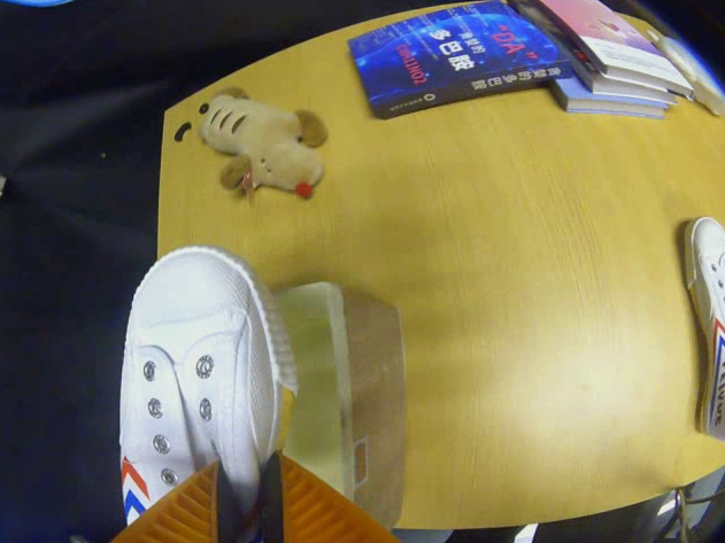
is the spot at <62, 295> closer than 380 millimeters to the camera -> No.
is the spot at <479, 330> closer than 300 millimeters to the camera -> No.
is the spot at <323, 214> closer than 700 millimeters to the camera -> Yes.
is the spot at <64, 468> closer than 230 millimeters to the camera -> No.
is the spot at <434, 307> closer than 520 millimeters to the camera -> Yes.
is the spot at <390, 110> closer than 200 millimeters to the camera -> No.
